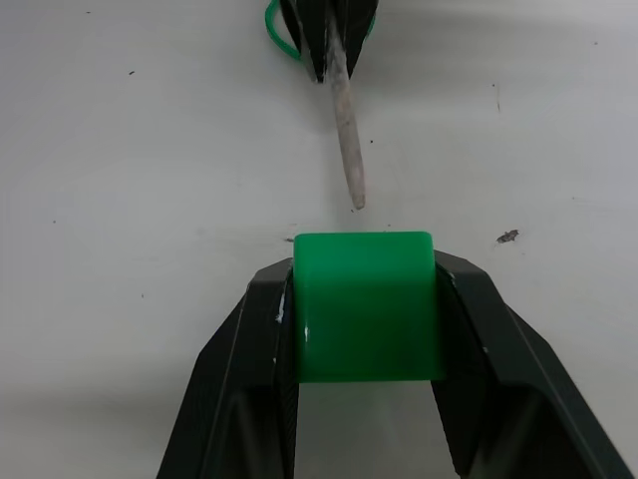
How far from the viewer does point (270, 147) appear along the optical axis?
0.367 ft

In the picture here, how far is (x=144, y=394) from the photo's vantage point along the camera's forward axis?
0.088 metres

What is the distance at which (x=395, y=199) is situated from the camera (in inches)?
4.26

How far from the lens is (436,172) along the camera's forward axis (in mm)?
113

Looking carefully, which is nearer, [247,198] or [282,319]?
[282,319]

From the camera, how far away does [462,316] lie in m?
0.065

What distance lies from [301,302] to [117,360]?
1.92 inches

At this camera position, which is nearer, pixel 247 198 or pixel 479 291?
pixel 479 291

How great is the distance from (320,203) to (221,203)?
2.7cm

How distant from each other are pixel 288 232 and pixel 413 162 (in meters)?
0.042

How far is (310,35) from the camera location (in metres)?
0.098

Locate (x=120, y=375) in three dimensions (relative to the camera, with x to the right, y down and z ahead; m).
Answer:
(-0.046, 0.032, 0.089)

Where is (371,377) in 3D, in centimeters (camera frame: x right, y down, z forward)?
(0.9, 2.5, 7.0)

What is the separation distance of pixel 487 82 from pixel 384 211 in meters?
0.061

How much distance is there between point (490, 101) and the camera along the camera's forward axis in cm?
12.4

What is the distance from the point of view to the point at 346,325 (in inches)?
2.87
